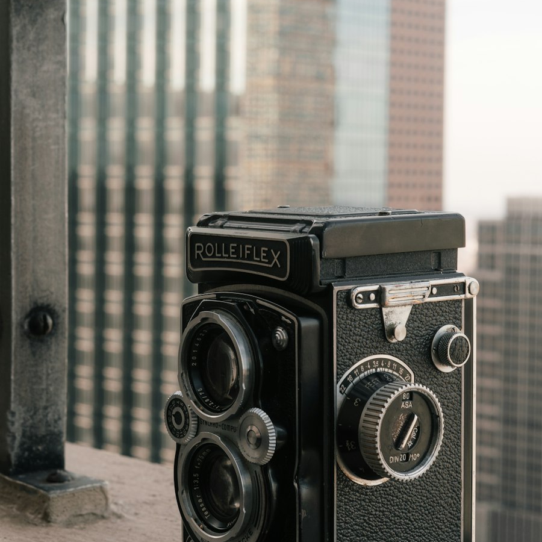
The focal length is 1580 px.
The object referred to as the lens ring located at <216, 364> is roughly 3.9 centimetres long.
